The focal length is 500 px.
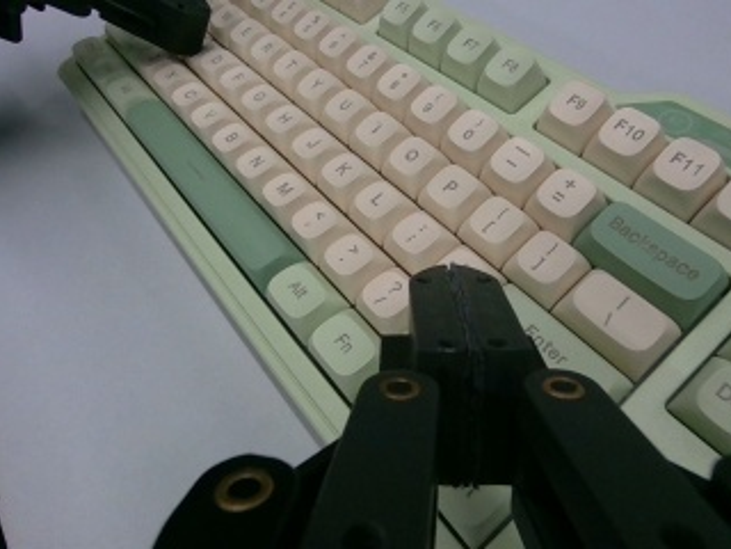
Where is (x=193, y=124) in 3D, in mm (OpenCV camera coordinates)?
(-68, -59, 202)

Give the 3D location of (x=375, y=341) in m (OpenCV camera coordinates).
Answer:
(0.003, 0.019, 0.138)

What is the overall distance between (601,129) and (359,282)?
85mm

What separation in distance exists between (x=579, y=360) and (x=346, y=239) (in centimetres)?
7.6

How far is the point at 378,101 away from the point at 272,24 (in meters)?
0.076

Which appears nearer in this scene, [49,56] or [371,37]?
[371,37]

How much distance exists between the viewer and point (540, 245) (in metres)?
0.135

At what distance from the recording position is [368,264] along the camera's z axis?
0.484 ft

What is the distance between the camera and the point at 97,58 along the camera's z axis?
0.247 metres

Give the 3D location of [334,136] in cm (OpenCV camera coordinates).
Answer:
(-1.1, -5.1, 18.5)

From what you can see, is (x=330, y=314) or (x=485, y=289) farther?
(x=330, y=314)

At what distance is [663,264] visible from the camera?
121 millimetres

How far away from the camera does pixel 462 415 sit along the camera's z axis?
2.95 inches

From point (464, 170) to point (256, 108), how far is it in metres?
0.089

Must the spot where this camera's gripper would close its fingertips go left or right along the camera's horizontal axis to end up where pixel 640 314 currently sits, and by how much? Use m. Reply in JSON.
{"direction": "right", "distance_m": 0.050}

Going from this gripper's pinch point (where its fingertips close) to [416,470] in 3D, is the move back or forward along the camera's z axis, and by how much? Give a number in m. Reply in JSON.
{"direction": "back", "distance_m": 0.057}

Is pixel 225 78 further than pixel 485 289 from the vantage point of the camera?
Yes

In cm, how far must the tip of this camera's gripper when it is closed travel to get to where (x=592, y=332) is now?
4.2

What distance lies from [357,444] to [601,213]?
0.104m

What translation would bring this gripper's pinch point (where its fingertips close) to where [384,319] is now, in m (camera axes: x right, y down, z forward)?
(-0.012, 0.006, 0.027)

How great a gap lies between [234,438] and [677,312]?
134 mm

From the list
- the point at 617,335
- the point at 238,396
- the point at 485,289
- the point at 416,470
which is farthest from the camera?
the point at 238,396

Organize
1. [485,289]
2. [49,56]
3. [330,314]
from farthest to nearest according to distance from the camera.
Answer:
[49,56]
[330,314]
[485,289]

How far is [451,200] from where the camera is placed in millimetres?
151

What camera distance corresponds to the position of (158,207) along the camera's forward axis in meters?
0.193

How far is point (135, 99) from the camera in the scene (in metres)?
0.222

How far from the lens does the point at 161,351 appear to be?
186 mm
